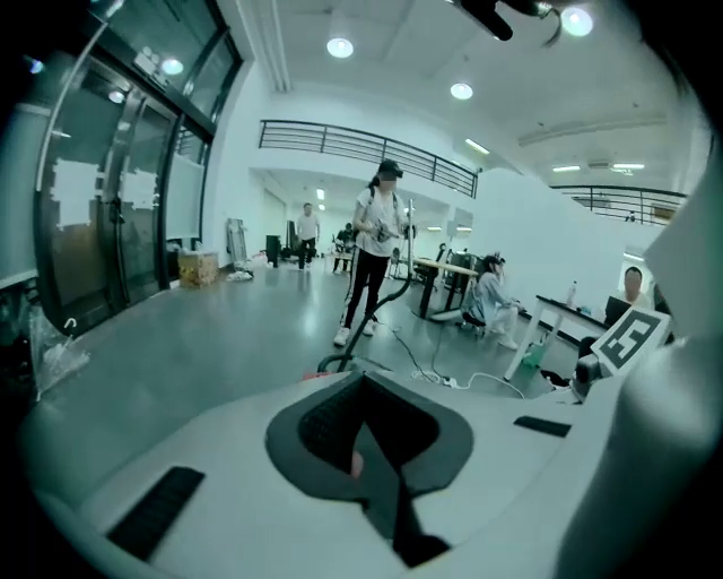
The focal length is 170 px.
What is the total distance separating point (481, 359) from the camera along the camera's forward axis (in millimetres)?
1442

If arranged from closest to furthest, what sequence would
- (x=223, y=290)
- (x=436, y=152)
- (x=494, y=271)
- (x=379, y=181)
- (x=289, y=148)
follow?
(x=379, y=181) < (x=494, y=271) < (x=223, y=290) < (x=289, y=148) < (x=436, y=152)

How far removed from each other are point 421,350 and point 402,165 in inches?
176.67

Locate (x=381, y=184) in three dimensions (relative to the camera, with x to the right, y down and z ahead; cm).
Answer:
(17.1, -89.8, 134.5)

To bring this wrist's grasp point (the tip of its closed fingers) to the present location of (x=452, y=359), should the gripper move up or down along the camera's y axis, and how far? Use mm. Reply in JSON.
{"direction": "down", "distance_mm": 613}

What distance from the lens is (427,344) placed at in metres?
1.655

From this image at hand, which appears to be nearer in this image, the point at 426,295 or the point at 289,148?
the point at 426,295

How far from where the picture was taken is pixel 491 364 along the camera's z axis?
1.350 m

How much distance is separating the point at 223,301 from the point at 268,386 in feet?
5.147

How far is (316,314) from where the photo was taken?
77.73 inches

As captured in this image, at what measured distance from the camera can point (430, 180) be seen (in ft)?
13.169

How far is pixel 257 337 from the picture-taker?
1341 mm

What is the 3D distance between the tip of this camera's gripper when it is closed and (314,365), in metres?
1.221

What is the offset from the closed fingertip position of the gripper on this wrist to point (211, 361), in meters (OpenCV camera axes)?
(-1.080, 0.472, 0.823)

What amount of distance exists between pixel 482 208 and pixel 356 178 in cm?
366.6

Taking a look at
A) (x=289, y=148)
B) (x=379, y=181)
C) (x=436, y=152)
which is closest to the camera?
(x=379, y=181)

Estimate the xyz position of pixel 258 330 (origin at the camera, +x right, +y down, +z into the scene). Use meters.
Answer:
(-0.974, 0.403, 1.441)

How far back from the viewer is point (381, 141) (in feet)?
11.671

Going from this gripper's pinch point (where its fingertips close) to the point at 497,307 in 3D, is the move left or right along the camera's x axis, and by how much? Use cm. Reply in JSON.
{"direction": "right", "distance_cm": 160.7}

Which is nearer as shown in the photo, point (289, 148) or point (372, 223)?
point (372, 223)

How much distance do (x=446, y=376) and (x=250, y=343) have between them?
5.351 feet

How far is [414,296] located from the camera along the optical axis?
10.893 feet

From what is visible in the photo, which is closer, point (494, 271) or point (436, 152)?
point (494, 271)

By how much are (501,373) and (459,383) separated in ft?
1.781

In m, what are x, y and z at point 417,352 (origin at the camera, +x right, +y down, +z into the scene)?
(0.521, 0.600, 1.494)

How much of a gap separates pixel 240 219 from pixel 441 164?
5.415m

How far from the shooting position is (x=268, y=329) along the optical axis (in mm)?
1496
